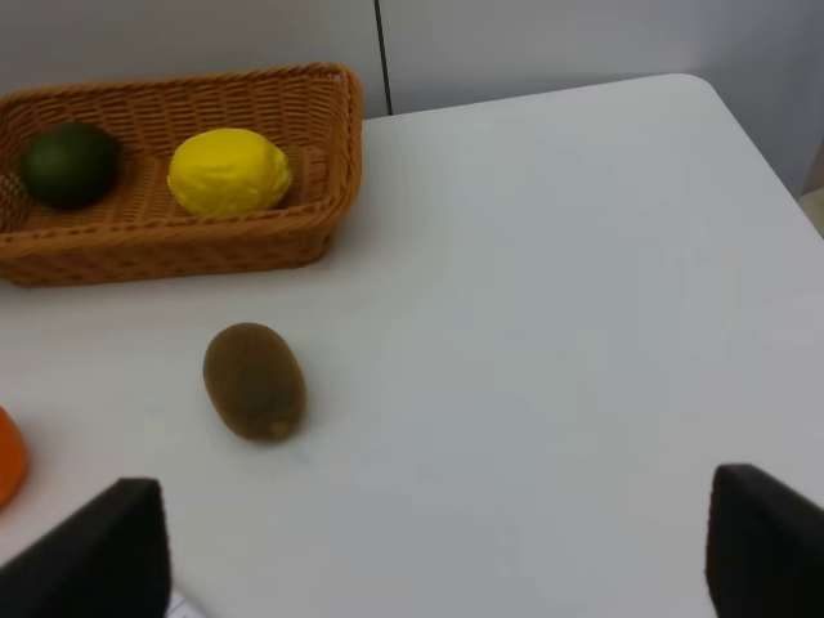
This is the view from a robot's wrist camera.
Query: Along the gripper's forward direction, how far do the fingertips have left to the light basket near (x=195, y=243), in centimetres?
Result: Around 38.4 centimetres to go.
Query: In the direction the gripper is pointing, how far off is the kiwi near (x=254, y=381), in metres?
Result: 0.286 metres in the pointing direction.
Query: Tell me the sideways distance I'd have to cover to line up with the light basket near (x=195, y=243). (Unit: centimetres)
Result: Looks like 14.2 centimetres to the left.
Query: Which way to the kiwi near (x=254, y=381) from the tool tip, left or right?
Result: Left, no doubt.
